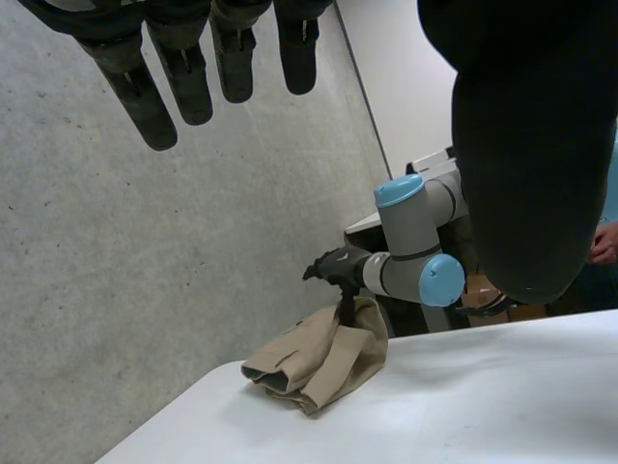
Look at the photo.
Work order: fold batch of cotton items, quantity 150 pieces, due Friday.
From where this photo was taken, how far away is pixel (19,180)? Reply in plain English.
It's 64.1 centimetres away.
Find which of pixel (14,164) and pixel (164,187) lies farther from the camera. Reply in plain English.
Pixel (164,187), by depth.
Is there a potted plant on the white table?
No, there is no potted plant on the table.
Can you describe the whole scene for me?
A grey and light blue robot arm reaches over a white table and grips a crumpled tan cloth with its black hand. Dark gripper fingers hang into view along the top and right, close to the camera. A mottled grey wall fills the left side, and part of a person is visible at the right edge.
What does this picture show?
A robot arm with a dark hand is holding a piece of tan fabric on a white table beside a grey wall.
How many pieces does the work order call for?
150 pieces
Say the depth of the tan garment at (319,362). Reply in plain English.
I'd estimate 57.9 centimetres.
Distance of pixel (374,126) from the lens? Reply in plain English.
Maybe 265.2 centimetres.
